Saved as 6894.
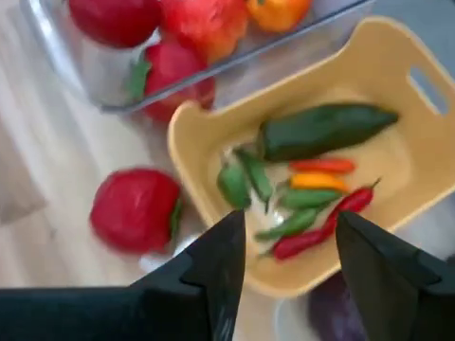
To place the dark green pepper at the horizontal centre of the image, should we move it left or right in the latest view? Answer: left
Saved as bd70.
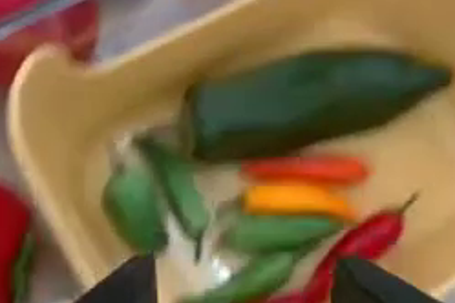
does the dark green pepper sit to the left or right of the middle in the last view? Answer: right
